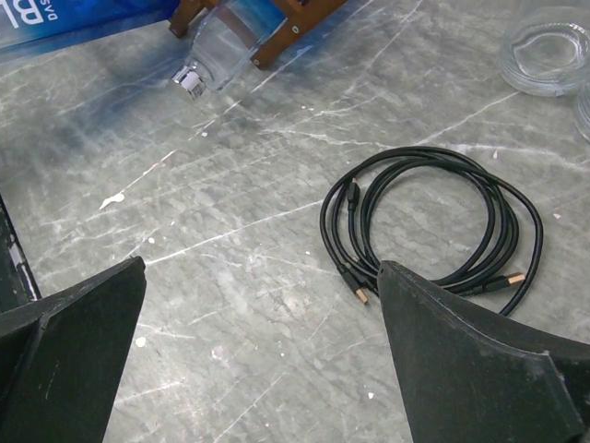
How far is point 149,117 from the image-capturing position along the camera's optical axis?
20.03 inches

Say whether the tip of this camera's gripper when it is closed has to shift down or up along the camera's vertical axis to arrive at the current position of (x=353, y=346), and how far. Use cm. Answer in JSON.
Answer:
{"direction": "down", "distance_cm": 8.7}

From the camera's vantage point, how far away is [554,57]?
16.11 inches

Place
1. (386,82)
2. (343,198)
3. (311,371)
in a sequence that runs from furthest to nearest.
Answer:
(386,82), (343,198), (311,371)

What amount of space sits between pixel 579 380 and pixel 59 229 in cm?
51.5

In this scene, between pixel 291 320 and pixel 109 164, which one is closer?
pixel 291 320

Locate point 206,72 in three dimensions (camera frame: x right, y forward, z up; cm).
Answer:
(-9.1, 40.5, 15.3)

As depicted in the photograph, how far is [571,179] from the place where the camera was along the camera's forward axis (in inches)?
14.43

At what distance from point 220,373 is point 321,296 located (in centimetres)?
11.2

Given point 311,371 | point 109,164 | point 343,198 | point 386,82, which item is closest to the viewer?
point 311,371

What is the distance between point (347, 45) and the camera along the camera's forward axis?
1.616 feet

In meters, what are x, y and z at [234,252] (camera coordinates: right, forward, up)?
(-0.061, 0.400, -0.031)

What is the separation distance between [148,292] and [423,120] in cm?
33.4

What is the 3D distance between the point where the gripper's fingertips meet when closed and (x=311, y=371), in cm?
21.9

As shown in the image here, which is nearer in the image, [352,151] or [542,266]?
[542,266]

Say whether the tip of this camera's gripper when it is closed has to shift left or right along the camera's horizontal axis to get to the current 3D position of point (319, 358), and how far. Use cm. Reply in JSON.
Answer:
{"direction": "right", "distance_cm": 3.4}

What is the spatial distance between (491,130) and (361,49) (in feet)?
0.600

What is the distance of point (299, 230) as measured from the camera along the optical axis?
0.396 metres

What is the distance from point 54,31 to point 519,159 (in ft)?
1.654

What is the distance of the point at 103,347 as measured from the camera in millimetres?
112

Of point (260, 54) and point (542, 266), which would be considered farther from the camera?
point (260, 54)

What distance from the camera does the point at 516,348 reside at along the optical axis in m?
0.070

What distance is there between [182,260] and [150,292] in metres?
0.045

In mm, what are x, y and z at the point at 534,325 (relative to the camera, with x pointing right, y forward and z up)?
(187, 321, -81)

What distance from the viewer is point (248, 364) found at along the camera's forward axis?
35.0 cm

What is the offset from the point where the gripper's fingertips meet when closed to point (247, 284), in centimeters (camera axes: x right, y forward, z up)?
(-3.2, 23.3, -4.2)

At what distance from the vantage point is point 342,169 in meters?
0.417
